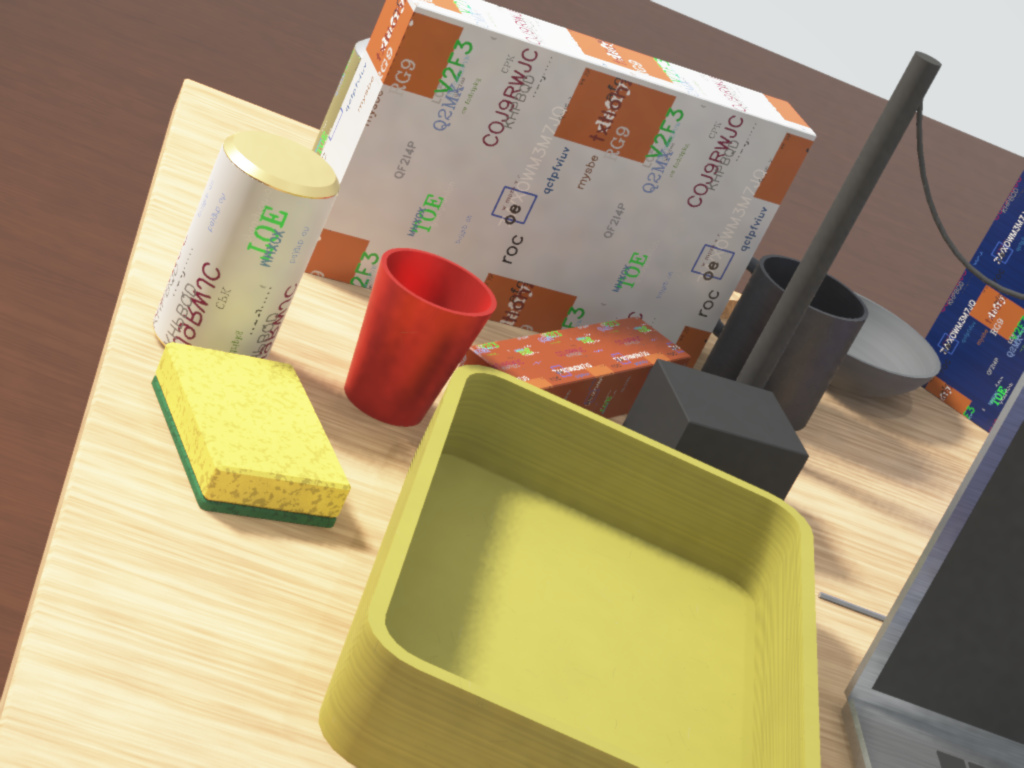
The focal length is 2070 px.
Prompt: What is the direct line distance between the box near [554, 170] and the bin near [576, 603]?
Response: A straight line from the box near [554, 170] to the bin near [576, 603] would be 0.3 m long.

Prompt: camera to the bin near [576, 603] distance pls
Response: From where the picture was taken, the bin near [576, 603] is about 1.1 m away.

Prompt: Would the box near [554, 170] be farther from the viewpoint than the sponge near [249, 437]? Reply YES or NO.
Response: YES

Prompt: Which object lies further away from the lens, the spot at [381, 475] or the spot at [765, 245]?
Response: Measured from the camera, the farther of the spot at [381, 475] and the spot at [765, 245] is the spot at [765, 245].

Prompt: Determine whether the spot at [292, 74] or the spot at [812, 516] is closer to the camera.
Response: Out of the spot at [292, 74] and the spot at [812, 516], closest to the camera is the spot at [812, 516].

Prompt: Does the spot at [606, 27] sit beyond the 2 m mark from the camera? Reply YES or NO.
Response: YES

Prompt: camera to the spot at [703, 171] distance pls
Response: The distance between the lens and the spot at [703, 171] is 1.3 m.

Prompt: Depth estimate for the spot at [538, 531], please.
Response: Measured from the camera, the spot at [538, 531] is 1.1 m away.

